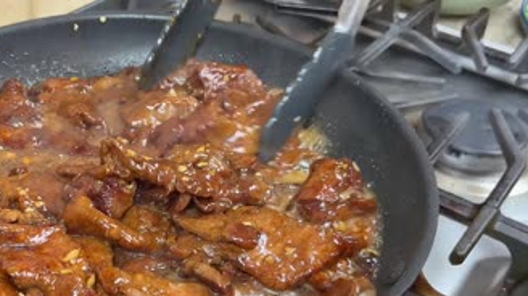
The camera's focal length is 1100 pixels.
Depth of the burner cap at (470,137) from the viewer? Answer: roughly 66.2cm
Depth of point (377,208) from the viewer? Answer: roughly 60.4cm
Depth of the browned meat slice at (268,243) from the viewer? Answer: roughly 57.4cm
Depth of the stove grate prong at (400,76) from the viewer? Answer: roughly 70.5cm
Depth of point (39,71) from the viewer? Answer: roughly 69.7cm
Depth of point (462,129) from the viewer? Answer: roughly 66.3cm
Can you measure point (462,129) to point (377,230)? Answer: roughly 11.3cm
Range to point (377,230)? Answer: roughly 59.4cm
